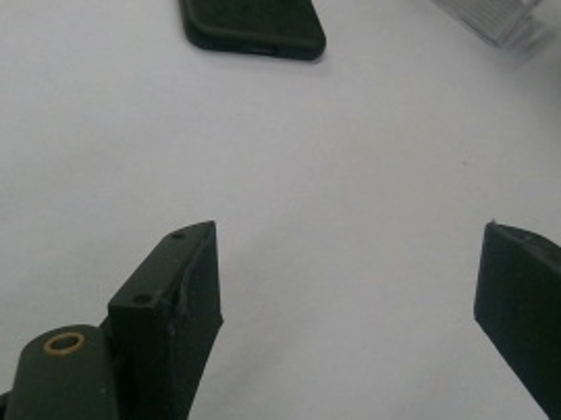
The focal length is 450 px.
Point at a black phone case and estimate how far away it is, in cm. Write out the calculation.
Position in the image: (250, 25)
Edges: (185, 30), (321, 30)
Apparent size = 321 - 185 = 136 px
Physical size ≈ 7.4 cm
Depth = focal length * physical size / apparent size = 450 * 7.4 / 136 = 24.5 cm
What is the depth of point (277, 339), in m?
0.163
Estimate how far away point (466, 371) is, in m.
0.181
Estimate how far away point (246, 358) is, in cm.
15.6
